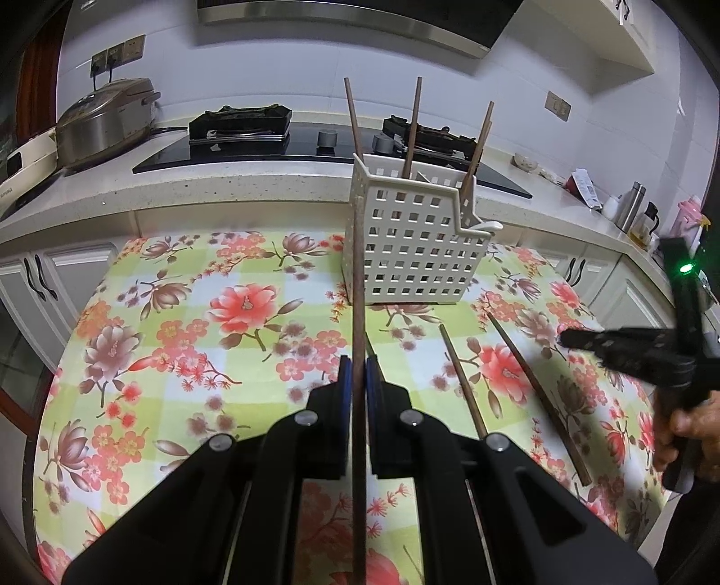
Of the gas hob seen at (315,149) and the white perforated basket seen at (414,243), which sits deeper in the scene?
The gas hob
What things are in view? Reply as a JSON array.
["white perforated basket", "brown chopsticks", "floral tablecloth", "black gas hob", "range hood", "metallic cooker", "wall sockets", "white cabinets", "black grippers", "hand"]
What's the distance between the spot at (285,184) and the white perforated basket seen at (414,243)? Use m.
~0.200 metres
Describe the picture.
A gripper reaches over a patterned table with loose chopsticks and a holder containing more of them, while a hand holds another gripper at the right and a stove stands behind.
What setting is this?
A home kitchen
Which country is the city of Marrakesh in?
Marrakesh is in Morocco.
Need the closer of the brown chopstick seen at (359,315) and the floral tablecloth seen at (180,315) to the camera.
The brown chopstick
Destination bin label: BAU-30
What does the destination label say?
The destination label says BAU-30.
Quick one: depth of the spot at (182,285)? Use m.
~0.288 metres
